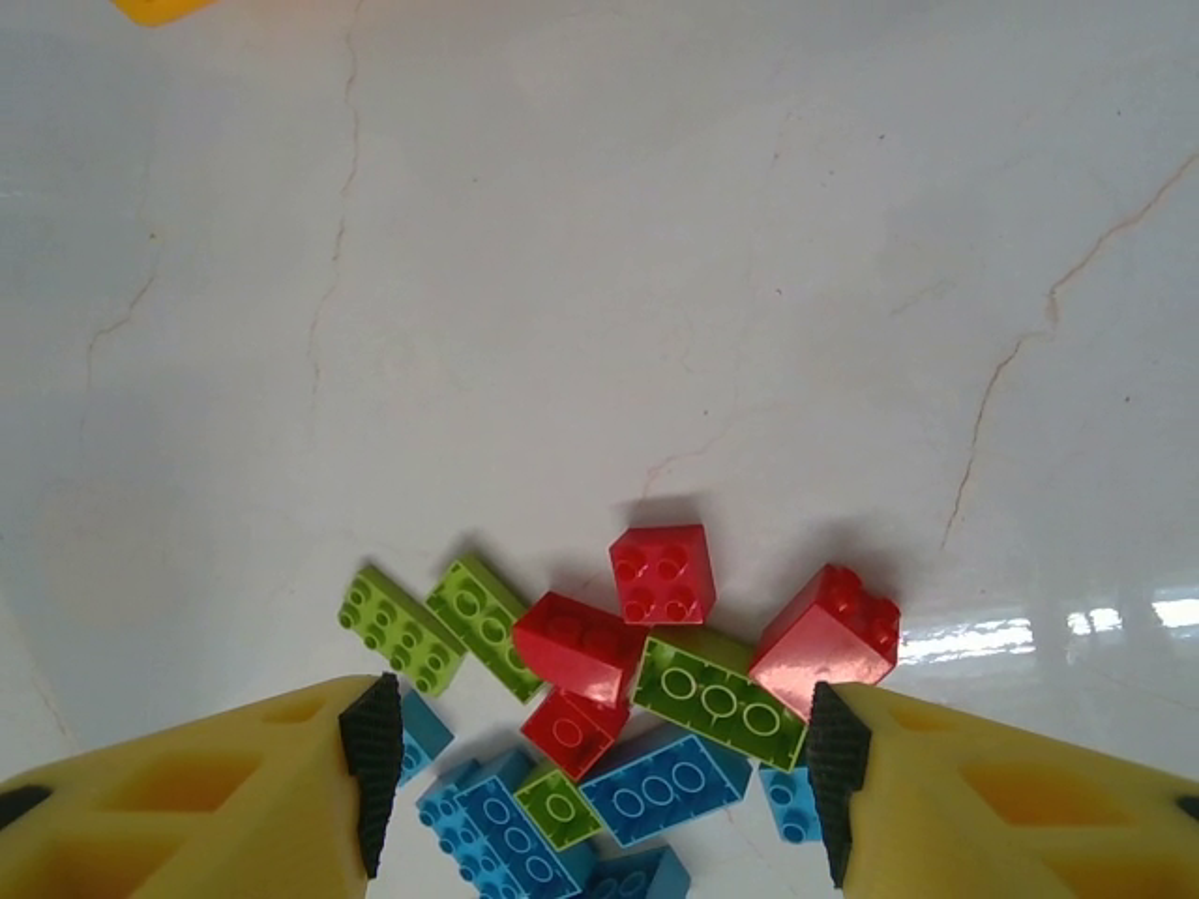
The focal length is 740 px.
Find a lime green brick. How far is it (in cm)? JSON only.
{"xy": [694, 682], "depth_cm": 27.0}
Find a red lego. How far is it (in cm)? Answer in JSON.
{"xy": [834, 635], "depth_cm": 23.4}
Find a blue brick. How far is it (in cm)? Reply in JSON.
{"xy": [664, 778], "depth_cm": 28.6}
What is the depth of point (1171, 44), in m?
0.189
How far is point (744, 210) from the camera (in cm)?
24.1
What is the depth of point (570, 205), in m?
0.265
